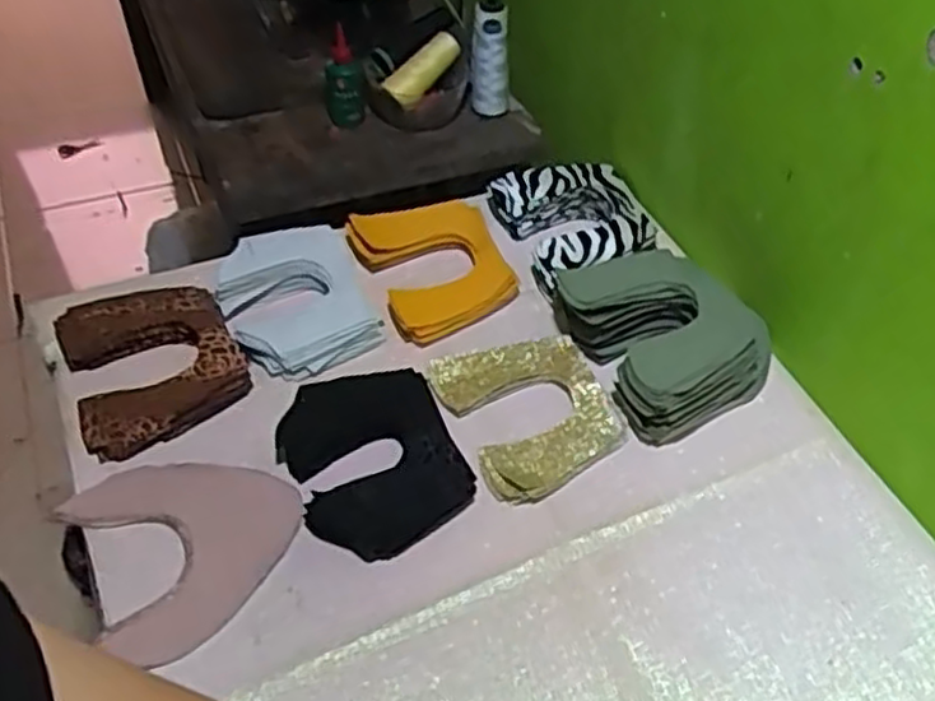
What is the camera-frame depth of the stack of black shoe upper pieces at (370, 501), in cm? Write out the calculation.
Edges: (308, 384), (398, 555)
Physical size across the line of sight ≈ 15.5 cm
Apparent size = √((398 - 308)² + (555 - 384)²) = 193 px
Focal length ≈ 890 px
Distance from the camera = focal length × physical size / apparent size = 890 × 15.5 / 193 = 71.5 cm
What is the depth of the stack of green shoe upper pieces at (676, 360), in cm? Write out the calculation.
Edges: (569, 270), (685, 437)
Physical size across the line of sight ≈ 18.4 cm
Apparent size = √((685 - 569)² + (437 - 270)²) = 203 px
Distance from the camera = focal length × physical size / apparent size = 890 × 18.4 / 203 = 80.7 cm
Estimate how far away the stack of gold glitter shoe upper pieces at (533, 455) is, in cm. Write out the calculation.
Edges: (462, 353), (546, 497)
Physical size across the line of sight ≈ 14.4 cm
Apparent size = √((546 - 462)² + (497 - 353)²) = 167 px
Distance from the camera = focal length × physical size / apparent size = 890 × 14.4 / 167 = 76.7 cm
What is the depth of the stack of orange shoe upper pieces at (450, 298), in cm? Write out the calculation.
Edges: (358, 214), (430, 344)
Physical size across the line of sight ≈ 14.5 cm
Apparent size = √((430 - 358)² + (344 - 214)²) = 149 px
Distance from the camera = focal length × physical size / apparent size = 890 × 14.5 / 149 = 86.6 cm
